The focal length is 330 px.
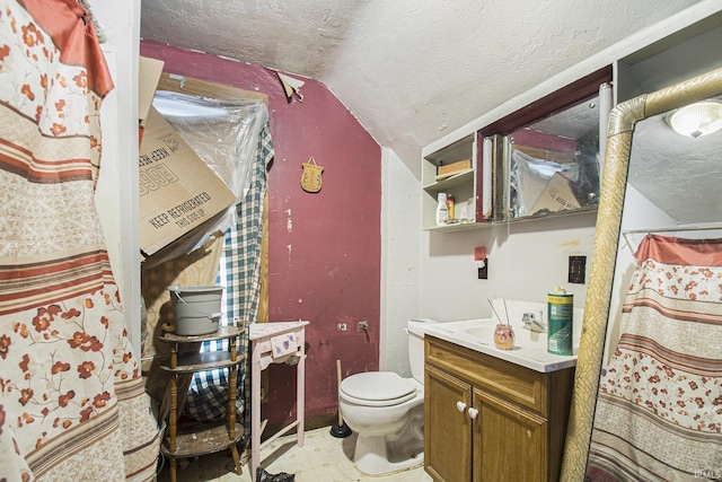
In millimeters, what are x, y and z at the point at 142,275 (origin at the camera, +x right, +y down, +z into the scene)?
(-1191, 191, 1775)

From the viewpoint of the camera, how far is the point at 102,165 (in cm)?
83

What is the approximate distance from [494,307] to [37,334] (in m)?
1.73

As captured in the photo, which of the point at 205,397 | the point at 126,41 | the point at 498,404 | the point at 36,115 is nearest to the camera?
the point at 36,115

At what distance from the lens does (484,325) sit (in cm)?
170

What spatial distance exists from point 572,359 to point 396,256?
4.75ft

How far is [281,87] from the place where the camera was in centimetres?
221

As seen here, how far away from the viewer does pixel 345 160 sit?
2393mm

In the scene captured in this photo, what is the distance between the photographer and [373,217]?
2480 mm

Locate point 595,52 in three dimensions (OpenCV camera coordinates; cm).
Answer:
(90, -72, 125)

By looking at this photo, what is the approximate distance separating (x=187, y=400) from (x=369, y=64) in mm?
2199

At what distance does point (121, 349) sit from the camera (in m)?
0.71

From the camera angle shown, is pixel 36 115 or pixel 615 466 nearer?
pixel 36 115

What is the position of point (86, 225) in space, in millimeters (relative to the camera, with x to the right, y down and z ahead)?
(-529, -30, 626)

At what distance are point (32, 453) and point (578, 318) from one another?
1655mm

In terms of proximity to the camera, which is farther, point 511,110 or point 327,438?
point 327,438

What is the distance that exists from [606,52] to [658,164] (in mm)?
506

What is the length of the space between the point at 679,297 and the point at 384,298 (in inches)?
68.3

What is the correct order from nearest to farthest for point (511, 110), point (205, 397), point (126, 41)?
point (126, 41), point (511, 110), point (205, 397)

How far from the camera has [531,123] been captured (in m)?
1.57

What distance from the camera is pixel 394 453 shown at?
1913 mm

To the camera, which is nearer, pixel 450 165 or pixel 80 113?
pixel 80 113

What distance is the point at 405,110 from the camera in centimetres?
204
